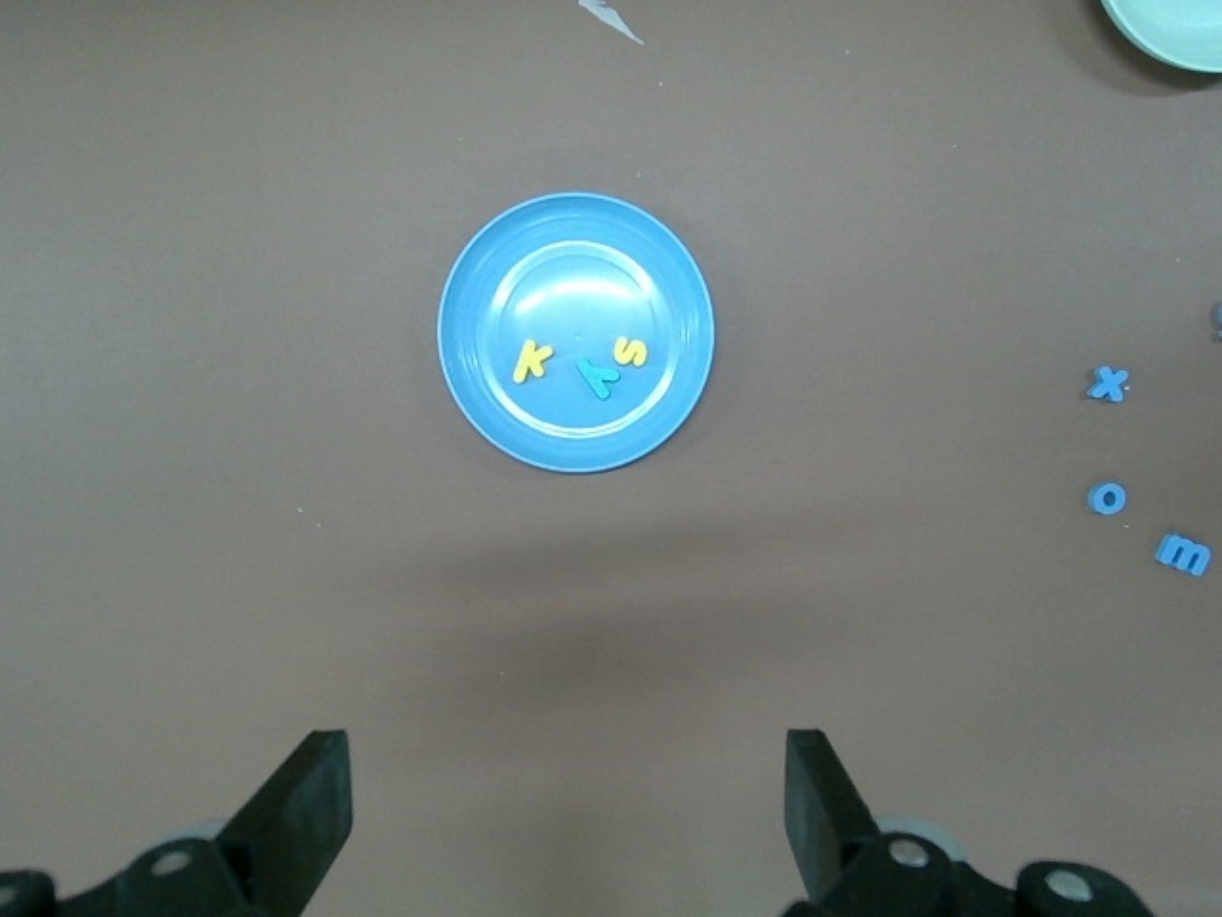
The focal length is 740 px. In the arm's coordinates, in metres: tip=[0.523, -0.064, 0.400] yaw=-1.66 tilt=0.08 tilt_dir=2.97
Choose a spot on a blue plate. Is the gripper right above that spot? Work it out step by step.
Blue plate: at (575, 323)
Where the gripper would land: (606, 466)
Error right in the image ~ -0.020 m
Error up in the image ~ 0.104 m
Image right, in the arm's axes = (cos(yaw), sin(yaw)) = (cos(-1.66), sin(-1.66)) = (-0.089, -0.996)
Image up, in the arm's axes = (-sin(yaw), cos(yaw)) = (0.996, -0.089)
Move = error right * image right + error up * image up = -0.020 * (-0.089, -0.996) + 0.104 * (0.996, -0.089) = (0.105, 0.011) m
Target = tip + move = (0.523, -0.064) + (0.105, 0.011) = (0.628, -0.053) m
Distance to move = sqrt(0.105**2 + 0.011**2) = 0.106 m
Lined up (within 0.02 m)? 0.106 >= 0.02, so no
